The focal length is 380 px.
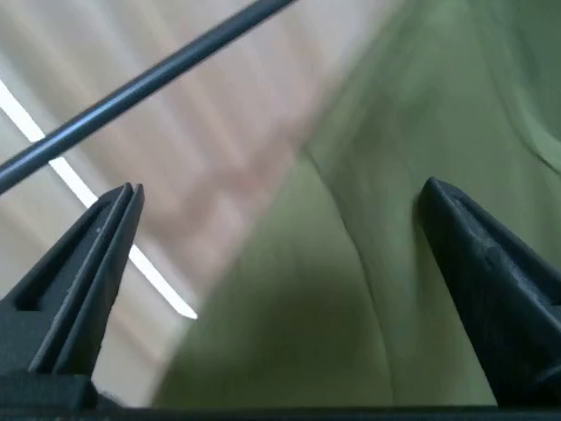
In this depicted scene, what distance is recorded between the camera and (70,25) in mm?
480

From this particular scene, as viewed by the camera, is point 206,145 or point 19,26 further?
point 206,145

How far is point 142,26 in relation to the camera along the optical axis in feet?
1.714

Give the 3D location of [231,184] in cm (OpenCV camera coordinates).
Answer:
(-8.8, -4.7, 68.1)

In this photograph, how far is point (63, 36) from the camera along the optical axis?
0.480 metres

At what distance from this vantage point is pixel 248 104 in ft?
2.122

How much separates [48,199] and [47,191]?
0.49 inches

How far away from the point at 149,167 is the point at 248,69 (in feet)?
0.757

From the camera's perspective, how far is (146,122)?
0.570m

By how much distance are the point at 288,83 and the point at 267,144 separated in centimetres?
11.3

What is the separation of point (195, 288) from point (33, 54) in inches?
18.10

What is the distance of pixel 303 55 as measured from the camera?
673 mm

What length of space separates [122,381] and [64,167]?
1.368 feet

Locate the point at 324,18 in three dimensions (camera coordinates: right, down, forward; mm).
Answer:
(76, -337, 669)

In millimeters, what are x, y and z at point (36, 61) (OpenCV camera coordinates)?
(-321, -197, 473)

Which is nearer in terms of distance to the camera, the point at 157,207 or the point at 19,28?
the point at 19,28

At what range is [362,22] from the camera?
2.326ft

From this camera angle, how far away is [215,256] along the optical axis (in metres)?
0.716

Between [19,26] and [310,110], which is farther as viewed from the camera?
[310,110]

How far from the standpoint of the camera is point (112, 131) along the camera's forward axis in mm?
557

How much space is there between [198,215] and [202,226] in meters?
0.023
